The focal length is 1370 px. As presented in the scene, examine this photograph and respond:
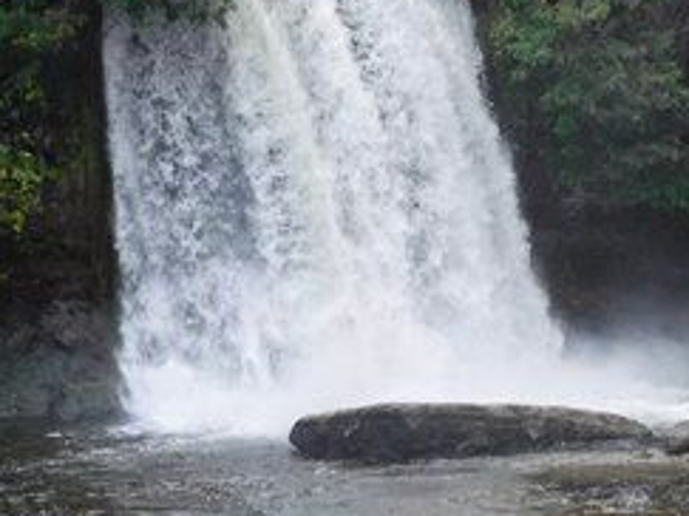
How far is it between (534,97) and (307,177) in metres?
5.17

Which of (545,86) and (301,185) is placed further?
(545,86)

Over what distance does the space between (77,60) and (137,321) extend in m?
3.94

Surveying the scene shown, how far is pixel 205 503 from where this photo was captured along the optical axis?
9646mm

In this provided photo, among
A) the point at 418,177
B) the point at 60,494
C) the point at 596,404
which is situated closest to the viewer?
the point at 60,494

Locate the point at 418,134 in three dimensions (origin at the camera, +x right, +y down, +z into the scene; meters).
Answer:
(1.09, -1.82, 20.21)

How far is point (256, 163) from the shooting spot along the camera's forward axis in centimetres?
1845

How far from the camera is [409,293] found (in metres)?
18.7

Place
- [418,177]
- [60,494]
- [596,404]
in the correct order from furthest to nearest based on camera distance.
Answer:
[418,177], [596,404], [60,494]

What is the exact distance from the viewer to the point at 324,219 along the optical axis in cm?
1818

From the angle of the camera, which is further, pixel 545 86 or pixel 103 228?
pixel 545 86

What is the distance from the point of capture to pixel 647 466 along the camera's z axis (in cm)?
1065

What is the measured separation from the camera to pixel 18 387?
17048 mm

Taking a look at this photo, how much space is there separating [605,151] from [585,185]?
75 cm

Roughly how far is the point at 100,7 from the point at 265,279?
178 inches

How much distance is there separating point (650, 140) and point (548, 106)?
1718mm

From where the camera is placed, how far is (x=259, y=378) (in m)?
17.2

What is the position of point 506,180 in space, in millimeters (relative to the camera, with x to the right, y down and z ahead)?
(2512, -1211, 21244)

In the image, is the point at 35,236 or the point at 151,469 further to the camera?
the point at 35,236

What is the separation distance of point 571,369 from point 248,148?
241 inches

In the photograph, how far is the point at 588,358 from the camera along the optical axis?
71.4 feet

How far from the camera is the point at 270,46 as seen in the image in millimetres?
19256

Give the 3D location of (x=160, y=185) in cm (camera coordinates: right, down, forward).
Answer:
(-244, -96, 1825)
